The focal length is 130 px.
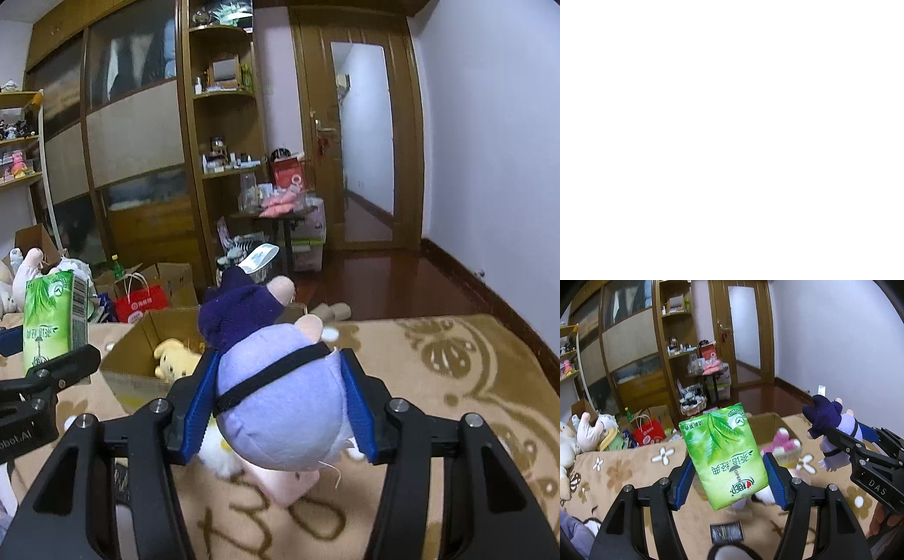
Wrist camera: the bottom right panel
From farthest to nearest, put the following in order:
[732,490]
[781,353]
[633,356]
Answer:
[781,353] > [633,356] > [732,490]

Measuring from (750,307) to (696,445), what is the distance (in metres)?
2.162

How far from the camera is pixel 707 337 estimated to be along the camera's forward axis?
4.967ft

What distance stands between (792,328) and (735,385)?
1.239m

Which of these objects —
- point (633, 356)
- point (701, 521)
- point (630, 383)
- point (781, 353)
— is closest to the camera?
point (701, 521)

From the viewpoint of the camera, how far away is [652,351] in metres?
0.964

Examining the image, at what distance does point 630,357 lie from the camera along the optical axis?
2.973 ft

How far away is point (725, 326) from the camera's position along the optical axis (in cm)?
150.0

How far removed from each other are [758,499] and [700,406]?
3.751 feet

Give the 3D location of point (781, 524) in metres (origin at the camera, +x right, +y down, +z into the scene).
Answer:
(0.110, 0.220, 0.202)

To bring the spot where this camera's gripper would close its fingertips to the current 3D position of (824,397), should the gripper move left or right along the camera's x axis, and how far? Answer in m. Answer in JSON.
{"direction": "right", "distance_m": 0.121}

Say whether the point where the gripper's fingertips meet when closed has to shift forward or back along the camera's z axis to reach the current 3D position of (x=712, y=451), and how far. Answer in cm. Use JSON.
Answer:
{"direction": "back", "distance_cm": 4.1}

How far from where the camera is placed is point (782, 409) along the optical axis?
1.464 meters

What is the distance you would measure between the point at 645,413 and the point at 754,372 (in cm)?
168.5

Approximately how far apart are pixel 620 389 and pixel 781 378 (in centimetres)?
230.5

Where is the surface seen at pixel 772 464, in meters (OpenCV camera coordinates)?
(0.032, 0.033, 0.093)

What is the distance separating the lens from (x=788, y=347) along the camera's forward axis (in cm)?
157.0

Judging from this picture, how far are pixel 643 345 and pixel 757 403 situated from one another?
1.453 m

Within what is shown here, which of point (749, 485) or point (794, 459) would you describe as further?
point (794, 459)

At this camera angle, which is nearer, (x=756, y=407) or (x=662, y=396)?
(x=662, y=396)

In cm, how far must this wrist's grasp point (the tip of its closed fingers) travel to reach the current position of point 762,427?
25.6

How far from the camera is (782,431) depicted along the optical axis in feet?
0.891

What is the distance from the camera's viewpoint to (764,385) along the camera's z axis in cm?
210.0

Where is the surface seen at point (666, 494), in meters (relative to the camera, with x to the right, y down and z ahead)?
(-0.039, 0.045, 0.065)

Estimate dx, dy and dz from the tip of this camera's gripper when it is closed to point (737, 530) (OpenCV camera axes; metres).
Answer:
(0.014, 0.180, 0.064)

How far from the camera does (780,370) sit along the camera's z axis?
6.425 ft

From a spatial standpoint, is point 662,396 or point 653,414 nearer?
point 653,414
